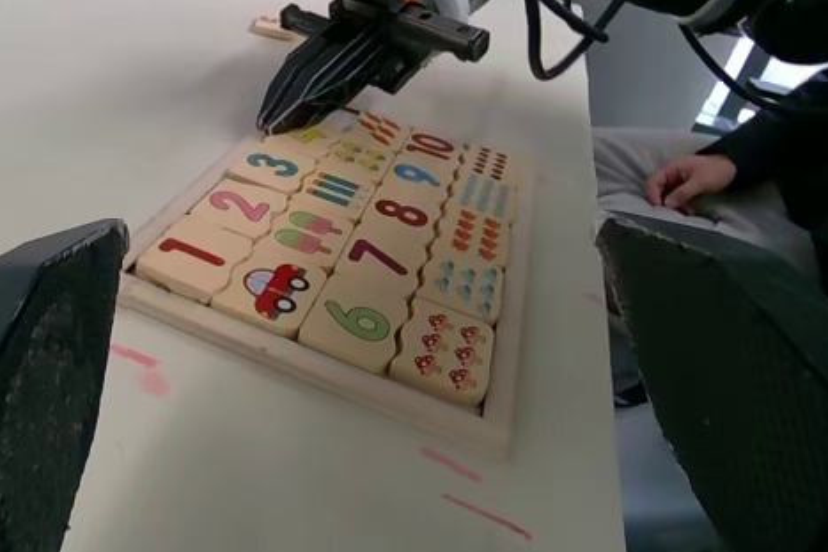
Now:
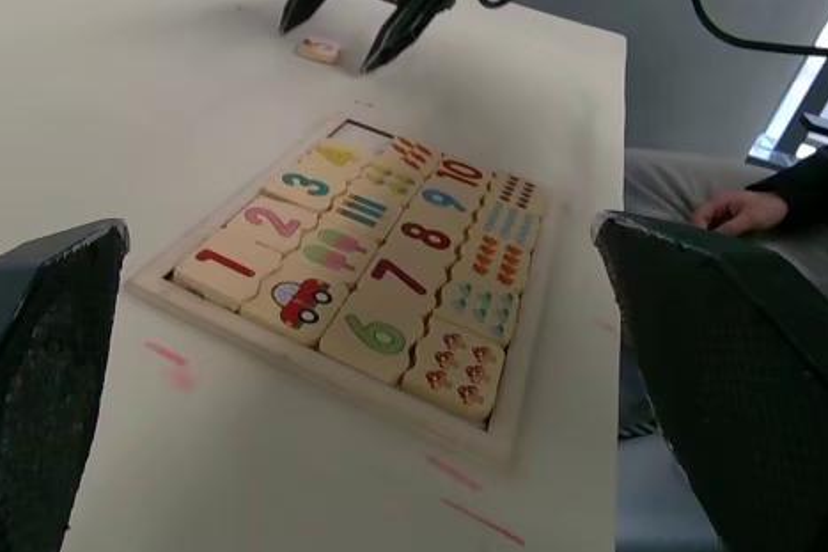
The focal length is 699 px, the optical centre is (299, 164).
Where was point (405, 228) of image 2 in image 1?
[379, 205]
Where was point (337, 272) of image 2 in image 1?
[312, 256]
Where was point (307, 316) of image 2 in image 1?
[284, 305]
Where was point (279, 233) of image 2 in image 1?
[247, 217]
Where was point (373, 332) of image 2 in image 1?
[355, 318]
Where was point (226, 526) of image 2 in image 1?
[210, 544]
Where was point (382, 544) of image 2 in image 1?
[382, 549]
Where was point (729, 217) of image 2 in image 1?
[681, 182]
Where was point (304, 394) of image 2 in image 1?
[286, 390]
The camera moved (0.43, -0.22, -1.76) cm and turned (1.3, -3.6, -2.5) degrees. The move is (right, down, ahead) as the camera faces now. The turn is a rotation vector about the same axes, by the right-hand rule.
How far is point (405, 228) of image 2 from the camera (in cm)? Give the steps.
Same point in image 1: (379, 205)
Lens distortion: small
Corrected for the turn = (379, 205) rotated by (-1.3, 3.6, 2.5) degrees = (422, 226)
Disparity in x = 422 − 405 = 17 px
Pixels from centre = 422 − 299 = 123 px
Depth = (focal length × move right − pixels from centre × move ahead) / disparity = (699 × 0.43 − 123 × (-1.76)) / 17 = (300.57 − (-216.48)) / 17 = 517.05 / 17 = 30.4 cm
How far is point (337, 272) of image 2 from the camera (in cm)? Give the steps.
Same point in image 1: (312, 256)
Lens distortion: small
Corrected for the turn = (312, 256) rotated by (-1.3, 3.6, 2.5) degrees = (352, 274)
Disparity in x = 352 − 337 = 15 px
Pixels from centre = 352 − 299 = 53 px
Depth = (focal length × move right − pixels from centre × move ahead) / disparity = (699 × 0.43 − 53 × (-1.76)) / 15 = (300.57 − (-93.28)) / 15 = 393.85 / 15 = 26.3 cm
